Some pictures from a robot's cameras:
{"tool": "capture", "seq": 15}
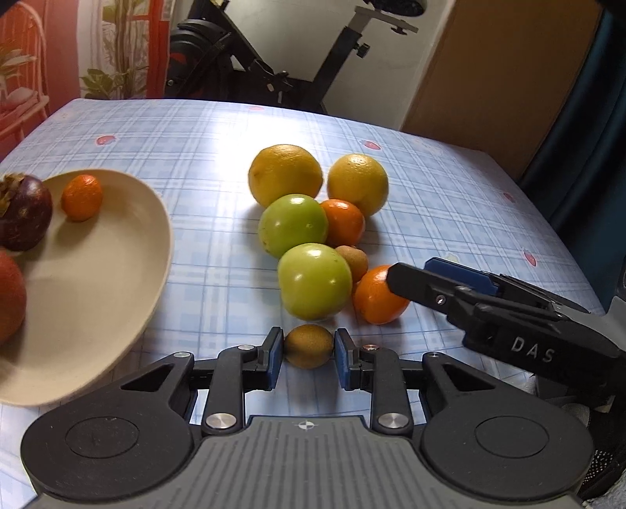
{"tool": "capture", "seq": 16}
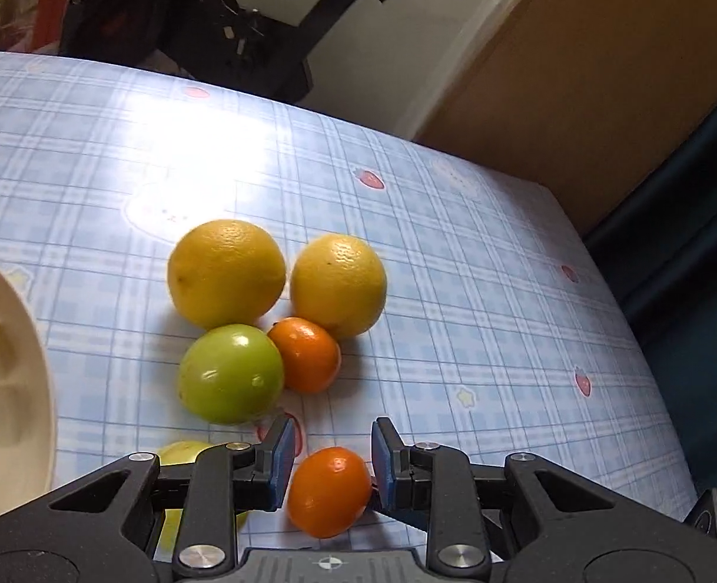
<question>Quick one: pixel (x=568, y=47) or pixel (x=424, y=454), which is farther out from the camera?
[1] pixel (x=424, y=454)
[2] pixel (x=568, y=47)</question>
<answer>[2] pixel (x=568, y=47)</answer>
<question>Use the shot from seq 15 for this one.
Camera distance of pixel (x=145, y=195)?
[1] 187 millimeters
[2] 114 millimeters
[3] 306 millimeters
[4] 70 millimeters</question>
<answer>[1] 187 millimeters</answer>
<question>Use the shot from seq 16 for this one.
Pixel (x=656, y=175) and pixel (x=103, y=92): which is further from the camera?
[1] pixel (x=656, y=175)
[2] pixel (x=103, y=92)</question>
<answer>[1] pixel (x=656, y=175)</answer>
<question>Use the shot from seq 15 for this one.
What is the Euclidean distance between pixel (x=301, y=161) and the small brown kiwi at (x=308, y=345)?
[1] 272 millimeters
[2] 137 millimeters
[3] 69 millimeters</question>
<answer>[2] 137 millimeters</answer>
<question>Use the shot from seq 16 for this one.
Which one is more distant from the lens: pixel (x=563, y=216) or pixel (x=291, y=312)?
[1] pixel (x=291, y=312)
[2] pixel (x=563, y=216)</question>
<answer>[2] pixel (x=563, y=216)</answer>
